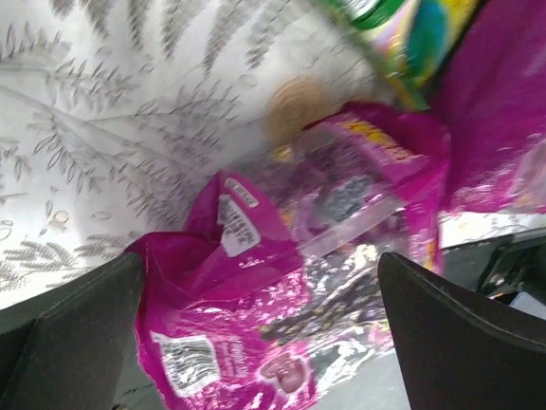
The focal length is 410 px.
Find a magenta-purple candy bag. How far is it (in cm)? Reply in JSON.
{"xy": [262, 328], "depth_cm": 16.2}
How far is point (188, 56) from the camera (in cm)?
16.5
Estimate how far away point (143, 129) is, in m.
0.171
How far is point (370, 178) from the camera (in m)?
0.170
